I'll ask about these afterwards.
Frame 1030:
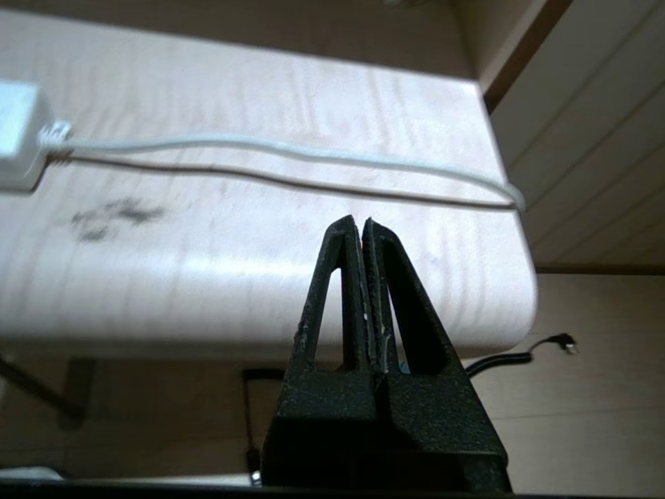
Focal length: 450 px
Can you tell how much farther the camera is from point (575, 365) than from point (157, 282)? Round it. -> 100 centimeters.
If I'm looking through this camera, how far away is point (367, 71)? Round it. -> 35 centimeters.
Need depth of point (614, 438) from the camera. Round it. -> 117 centimeters.
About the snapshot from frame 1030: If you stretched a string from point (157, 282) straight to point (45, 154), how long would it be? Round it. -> 10 centimeters.
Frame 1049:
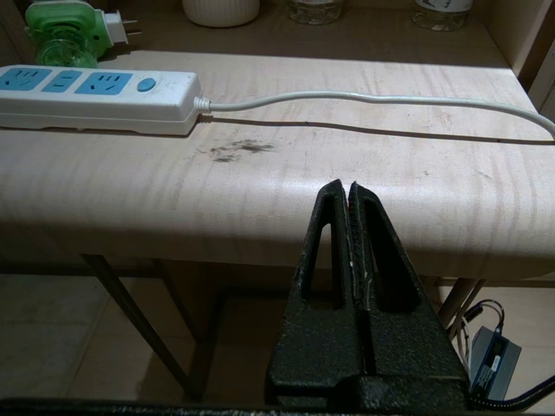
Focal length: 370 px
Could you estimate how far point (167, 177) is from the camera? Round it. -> 28 centimeters.
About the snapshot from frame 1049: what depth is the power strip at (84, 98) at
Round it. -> 31 centimeters.
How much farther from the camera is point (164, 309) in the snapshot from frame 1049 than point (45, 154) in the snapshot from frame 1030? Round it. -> 92 centimeters.
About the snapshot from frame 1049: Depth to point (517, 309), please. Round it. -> 105 centimeters.
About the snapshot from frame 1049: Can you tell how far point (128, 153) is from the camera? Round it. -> 30 centimeters.
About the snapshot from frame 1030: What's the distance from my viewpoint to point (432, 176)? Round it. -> 31 centimeters.
